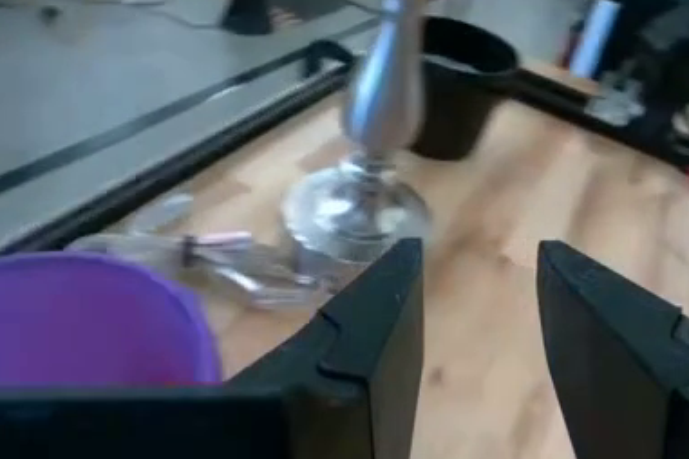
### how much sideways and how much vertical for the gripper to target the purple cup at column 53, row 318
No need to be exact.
20 cm to the left, 12 cm down

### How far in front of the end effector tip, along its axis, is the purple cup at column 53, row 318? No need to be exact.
About 15 cm

